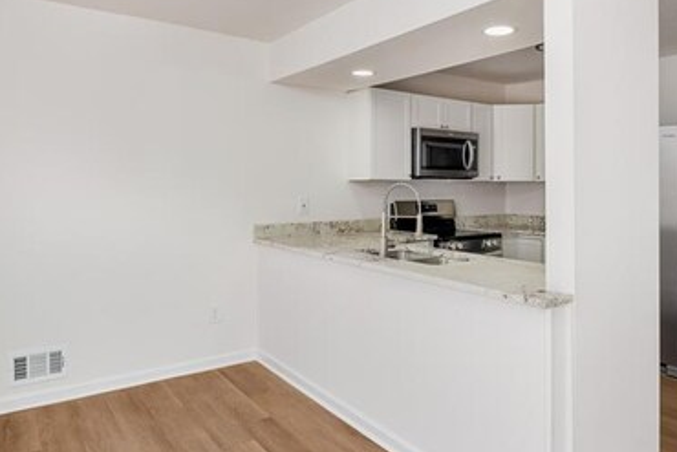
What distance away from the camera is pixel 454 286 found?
7.44 feet

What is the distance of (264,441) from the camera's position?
2.90 metres

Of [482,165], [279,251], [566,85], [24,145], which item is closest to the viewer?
[566,85]

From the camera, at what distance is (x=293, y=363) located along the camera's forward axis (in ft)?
12.1

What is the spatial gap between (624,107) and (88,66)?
10.1 ft

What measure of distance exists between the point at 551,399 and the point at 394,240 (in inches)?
77.7

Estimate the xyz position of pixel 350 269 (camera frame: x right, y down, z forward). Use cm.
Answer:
(7, 24, 305)

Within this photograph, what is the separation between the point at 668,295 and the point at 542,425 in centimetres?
245

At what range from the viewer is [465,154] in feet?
15.7

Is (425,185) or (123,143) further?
(425,185)

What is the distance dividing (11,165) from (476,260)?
2739mm

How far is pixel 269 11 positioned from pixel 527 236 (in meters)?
3.31

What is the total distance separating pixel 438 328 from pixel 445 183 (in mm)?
3013

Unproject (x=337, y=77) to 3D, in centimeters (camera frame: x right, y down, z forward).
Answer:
(0, -109, 387)

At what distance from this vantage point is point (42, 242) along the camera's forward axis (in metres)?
3.35

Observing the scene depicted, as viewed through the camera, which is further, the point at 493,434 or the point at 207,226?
the point at 207,226

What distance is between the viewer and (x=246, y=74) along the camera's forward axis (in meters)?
3.97

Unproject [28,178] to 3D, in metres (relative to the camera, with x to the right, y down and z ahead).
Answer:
(-1.83, -0.29, 3.28)

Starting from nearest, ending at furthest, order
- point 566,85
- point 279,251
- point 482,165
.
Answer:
point 566,85, point 279,251, point 482,165

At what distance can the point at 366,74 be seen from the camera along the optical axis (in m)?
3.72

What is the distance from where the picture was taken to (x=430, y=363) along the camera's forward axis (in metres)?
2.50

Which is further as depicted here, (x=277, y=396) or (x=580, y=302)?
(x=277, y=396)

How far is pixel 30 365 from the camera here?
337cm
